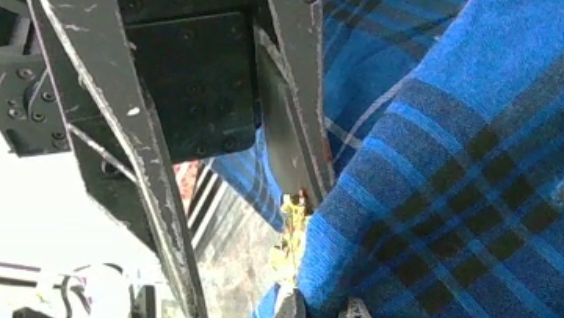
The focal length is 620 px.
Which way, right or left in the camera view, would the brooch located at column 293, row 218 need to slide to close the horizontal gap with the clothing located at column 541, row 162? right
If sunlight bounced off a mirror at the brooch located at column 293, row 218 and landed on the clothing located at column 541, row 162, which way in the frame would the reflected light travel, right or left? right
